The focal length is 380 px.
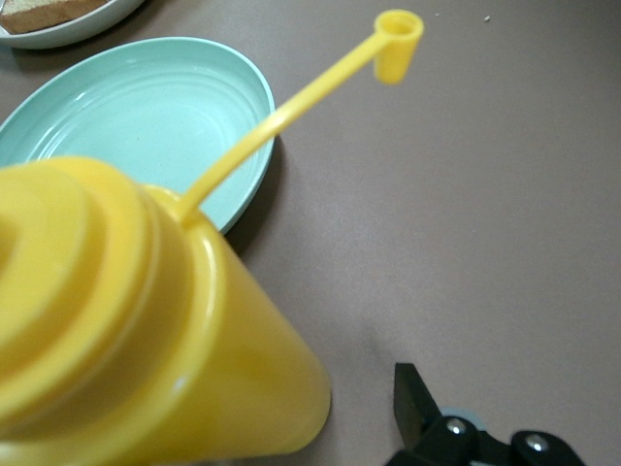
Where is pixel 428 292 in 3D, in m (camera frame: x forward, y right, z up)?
(0.188, 0.058, -0.029)

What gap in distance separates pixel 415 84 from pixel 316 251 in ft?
0.450

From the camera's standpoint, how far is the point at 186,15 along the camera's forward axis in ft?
1.084

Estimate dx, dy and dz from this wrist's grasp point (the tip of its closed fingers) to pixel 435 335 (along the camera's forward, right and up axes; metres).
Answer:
(0.014, 0.069, 0.012)

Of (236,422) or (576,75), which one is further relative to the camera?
(576,75)

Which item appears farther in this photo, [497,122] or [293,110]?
[497,122]

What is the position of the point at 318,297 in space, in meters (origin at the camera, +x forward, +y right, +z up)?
(0.195, 0.003, -0.033)

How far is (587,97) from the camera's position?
227mm

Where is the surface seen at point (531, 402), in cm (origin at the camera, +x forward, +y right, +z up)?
(16.0, 9.4, -7.2)

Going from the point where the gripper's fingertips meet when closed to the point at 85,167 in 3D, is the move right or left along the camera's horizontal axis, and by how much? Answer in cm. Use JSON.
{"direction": "left", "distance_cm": 2.1}

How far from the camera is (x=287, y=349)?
0.100 m

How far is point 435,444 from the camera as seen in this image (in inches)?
3.79

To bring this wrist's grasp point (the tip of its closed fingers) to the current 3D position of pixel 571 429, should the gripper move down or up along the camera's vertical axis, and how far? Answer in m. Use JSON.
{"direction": "down", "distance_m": 0.021}

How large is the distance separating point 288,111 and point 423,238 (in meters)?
0.147

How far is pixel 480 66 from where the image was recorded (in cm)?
25.1

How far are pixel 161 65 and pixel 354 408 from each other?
266 millimetres

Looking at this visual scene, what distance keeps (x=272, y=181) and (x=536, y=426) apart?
0.597 ft

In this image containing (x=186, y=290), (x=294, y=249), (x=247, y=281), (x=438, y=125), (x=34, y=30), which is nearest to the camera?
(x=186, y=290)

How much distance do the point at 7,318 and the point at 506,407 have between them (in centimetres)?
18.0

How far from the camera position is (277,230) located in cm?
21.7

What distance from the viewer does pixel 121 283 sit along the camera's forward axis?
0.044 metres

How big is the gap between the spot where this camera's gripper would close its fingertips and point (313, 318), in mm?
34

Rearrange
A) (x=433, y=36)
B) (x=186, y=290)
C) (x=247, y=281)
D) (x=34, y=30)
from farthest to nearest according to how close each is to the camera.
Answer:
(x=34, y=30), (x=433, y=36), (x=247, y=281), (x=186, y=290)

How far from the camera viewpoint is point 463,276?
189 millimetres

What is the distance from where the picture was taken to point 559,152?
213 millimetres

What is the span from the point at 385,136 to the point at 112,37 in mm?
270

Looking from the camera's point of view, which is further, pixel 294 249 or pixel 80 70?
pixel 80 70
